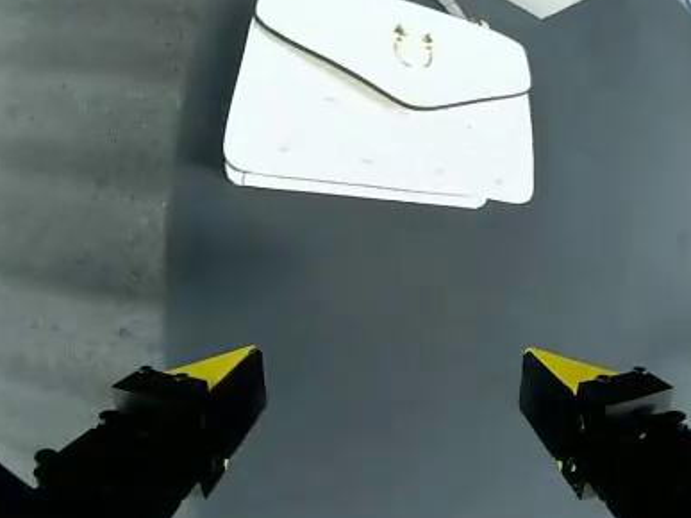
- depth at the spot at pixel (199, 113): 23.1 centimeters
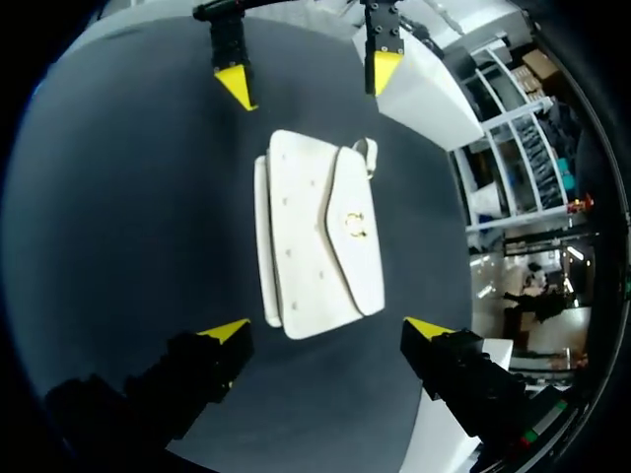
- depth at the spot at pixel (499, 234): 182.0 centimeters
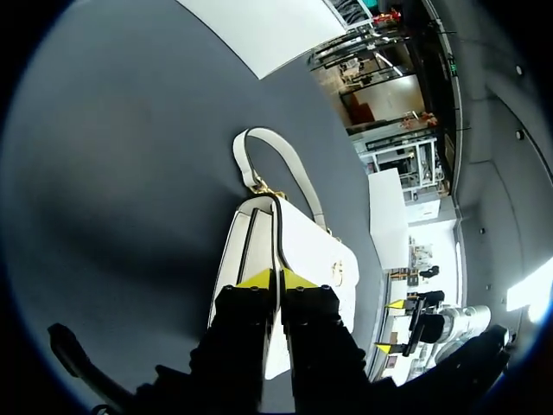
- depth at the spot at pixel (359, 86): 365.9 centimeters
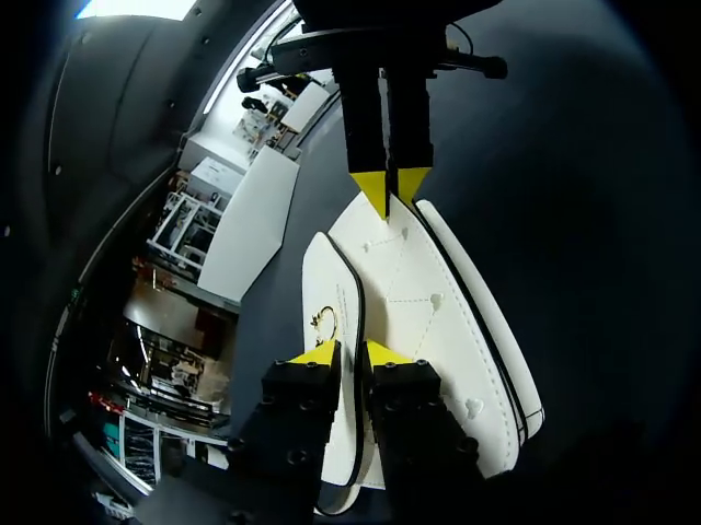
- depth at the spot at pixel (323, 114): 101.9 centimeters
